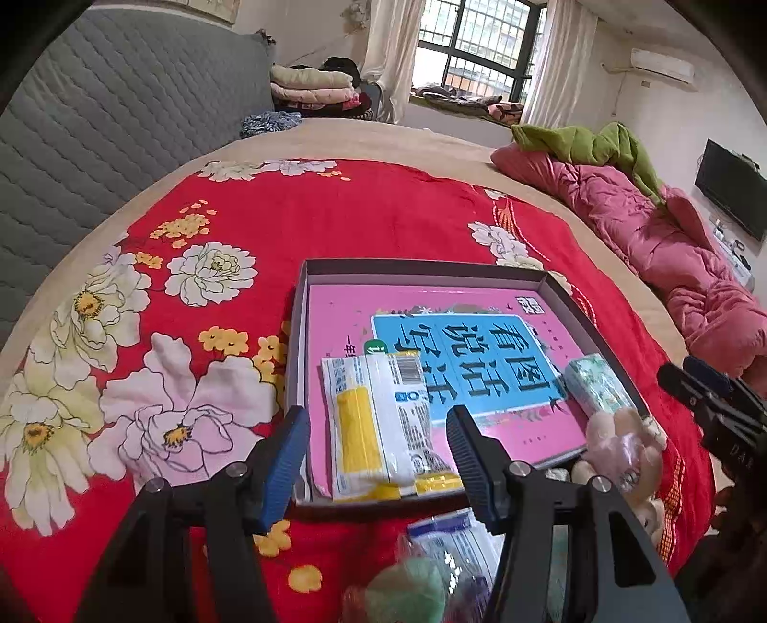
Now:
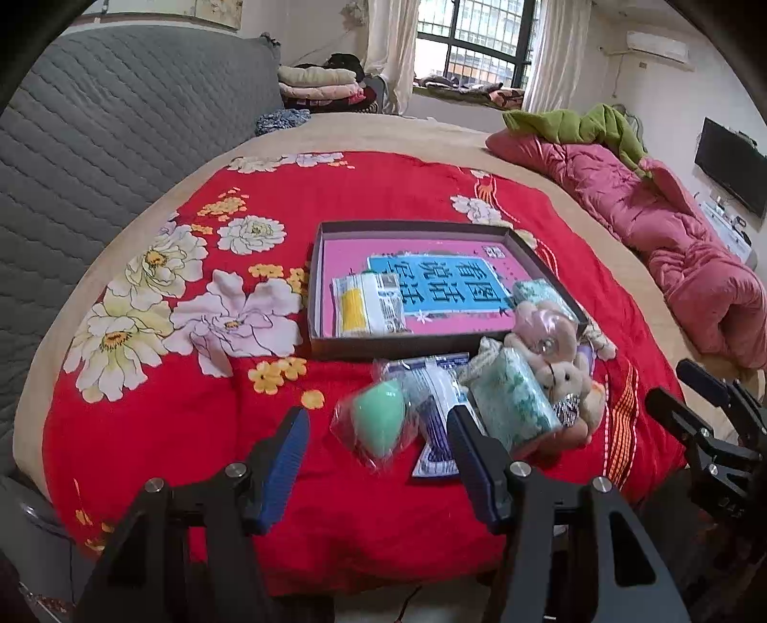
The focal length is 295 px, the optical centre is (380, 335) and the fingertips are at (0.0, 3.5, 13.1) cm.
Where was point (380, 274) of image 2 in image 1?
[394, 354]
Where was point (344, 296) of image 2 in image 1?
[342, 400]
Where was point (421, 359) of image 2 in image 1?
[462, 512]
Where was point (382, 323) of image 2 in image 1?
[407, 458]
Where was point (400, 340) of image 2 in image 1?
[435, 499]
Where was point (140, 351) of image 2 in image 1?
[63, 463]
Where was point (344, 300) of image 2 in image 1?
[343, 407]
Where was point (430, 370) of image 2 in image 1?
[477, 531]
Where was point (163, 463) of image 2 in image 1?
out of view
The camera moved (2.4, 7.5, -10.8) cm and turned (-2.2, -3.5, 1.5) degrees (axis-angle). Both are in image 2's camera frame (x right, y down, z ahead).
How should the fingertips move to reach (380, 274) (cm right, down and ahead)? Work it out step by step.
Match in image 1: (394, 354)
Lens distortion: small
Corrected for the turn = (394, 354) rotated by (2.2, 3.5, -1.5) degrees = (412, 342)
Parallax in y = 342 - 274 = 68 px
Pixels from centre = 342 - 335 = 7 px
Depth = (focal length * move down - pixels from centre * move ahead) / parallax = (295 * 7.5 - 7 * (-10.8)) / 68 = (2212.5 - (-75.6)) / 68 = 2288.1 / 68 = 33.6 cm
Right of the camera = (x - centre x) * depth / focal length = (380 - 380) * 33.6 / 295 = 0.0 cm
Down from the camera = (y - centre y) * depth / focal length = (274 - 335) * 33.6 / 295 = -6.9 cm
Offset = (right, down, depth) - fingertips = (0.0, -6.9, 33.6) - (0.0, 3.5, 13.1) = (0.0, -10.4, 20.5) cm
If I closed now, would that point be between the fingertips? no
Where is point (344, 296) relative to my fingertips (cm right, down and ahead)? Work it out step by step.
Match in image 1: (342, 400)
Lens distortion: small
Corrected for the turn = (342, 400) rotated by (2.2, 3.5, -1.5) degrees = (362, 389)
Parallax in y = 389 - 296 = 93 px
Pixels from centre = 389 - 335 = 54 px
Depth = (focal length * move down - pixels from centre * move ahead) / parallax = (295 * 7.5 - 54 * (-10.8)) / 93 = (2212.5 - (-583.2)) / 93 = 2795.7 / 93 = 30.1 cm
Right of the camera = (x - centre x) * depth / focal length = (344 - 380) * 30.1 / 295 = -3.7 cm
Down from the camera = (y - centre y) * depth / focal length = (296 - 335) * 30.1 / 295 = -4.0 cm
Offset = (right, down, depth) - fingertips = (-3.7, -4.0, 30.1) - (0.0, 3.5, 13.1) = (-3.7, -7.5, 17.0) cm
If I closed now, would that point be between the fingertips? no
